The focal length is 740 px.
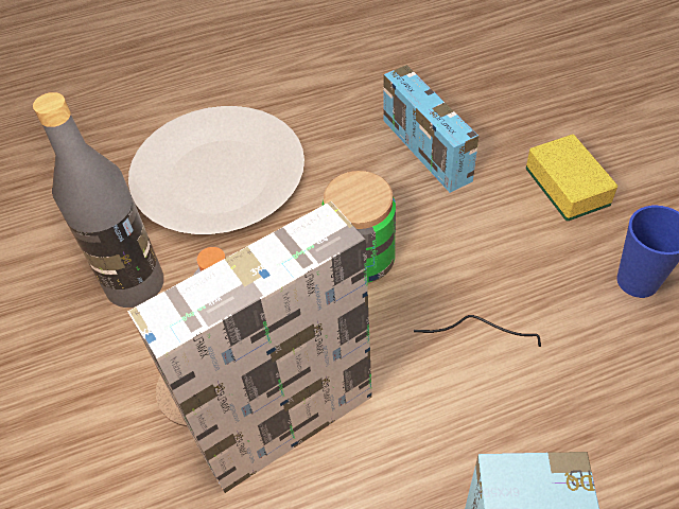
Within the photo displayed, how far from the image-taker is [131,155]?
1.094m

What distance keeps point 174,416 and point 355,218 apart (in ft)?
0.986

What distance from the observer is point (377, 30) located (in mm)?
1243

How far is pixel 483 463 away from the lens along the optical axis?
0.623 metres

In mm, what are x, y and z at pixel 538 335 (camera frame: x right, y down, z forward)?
(234, 95, 871)

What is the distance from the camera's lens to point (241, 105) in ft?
3.764

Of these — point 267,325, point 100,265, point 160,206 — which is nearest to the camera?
point 267,325

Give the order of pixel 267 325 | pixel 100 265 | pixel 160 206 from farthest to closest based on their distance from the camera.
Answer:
pixel 160 206 > pixel 100 265 > pixel 267 325

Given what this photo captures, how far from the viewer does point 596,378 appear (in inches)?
33.01

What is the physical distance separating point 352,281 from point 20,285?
0.529 meters

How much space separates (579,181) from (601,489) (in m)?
0.394

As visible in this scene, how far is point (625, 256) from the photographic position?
866 mm

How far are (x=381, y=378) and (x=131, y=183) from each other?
44.6cm

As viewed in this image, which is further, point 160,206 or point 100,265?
point 160,206

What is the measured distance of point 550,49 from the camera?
1.190 metres

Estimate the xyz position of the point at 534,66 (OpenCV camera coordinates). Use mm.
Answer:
(306, -296, 1167)

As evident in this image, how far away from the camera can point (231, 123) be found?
3.622 feet

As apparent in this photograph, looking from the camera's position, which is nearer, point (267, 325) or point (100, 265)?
point (267, 325)

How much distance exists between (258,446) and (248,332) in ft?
0.662

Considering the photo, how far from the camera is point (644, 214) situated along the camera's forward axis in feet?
2.821

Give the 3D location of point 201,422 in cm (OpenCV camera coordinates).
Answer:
(-12.1, 14.7, 65.3)

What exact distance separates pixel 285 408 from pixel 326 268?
19.4 centimetres
